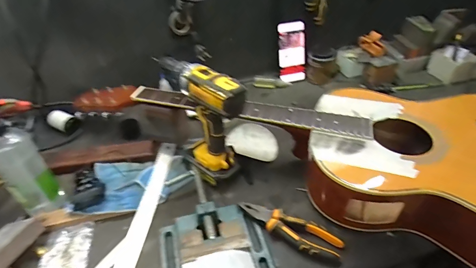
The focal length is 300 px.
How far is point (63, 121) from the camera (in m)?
0.700
